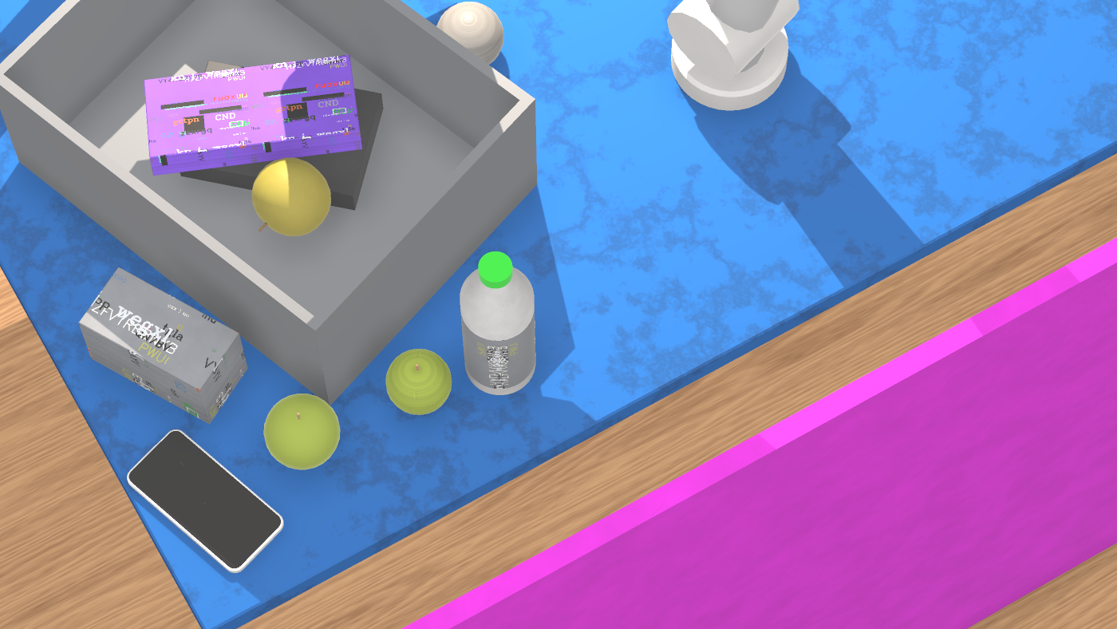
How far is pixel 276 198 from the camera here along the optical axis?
274.8cm

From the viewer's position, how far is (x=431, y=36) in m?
2.732

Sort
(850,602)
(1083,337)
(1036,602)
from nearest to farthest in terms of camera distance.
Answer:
(1083,337)
(850,602)
(1036,602)

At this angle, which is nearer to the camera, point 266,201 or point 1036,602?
point 266,201

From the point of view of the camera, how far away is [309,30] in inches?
115.13

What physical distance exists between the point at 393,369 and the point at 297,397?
91mm

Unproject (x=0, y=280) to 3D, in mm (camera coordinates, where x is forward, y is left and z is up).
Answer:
(3672, 689, 42)

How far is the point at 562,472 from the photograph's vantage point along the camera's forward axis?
11.694 ft

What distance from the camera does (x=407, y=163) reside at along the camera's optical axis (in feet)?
9.393

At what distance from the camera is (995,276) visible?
3.670 metres

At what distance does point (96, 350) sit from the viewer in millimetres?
2751

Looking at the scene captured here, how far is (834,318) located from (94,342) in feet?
3.912

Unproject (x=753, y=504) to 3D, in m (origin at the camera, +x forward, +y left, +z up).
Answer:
(2.621, -0.172, -0.167)

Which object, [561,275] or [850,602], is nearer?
[561,275]

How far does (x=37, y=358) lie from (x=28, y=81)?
0.920 meters

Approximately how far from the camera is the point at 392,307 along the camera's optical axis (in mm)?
2736

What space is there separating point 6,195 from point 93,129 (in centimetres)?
10.6
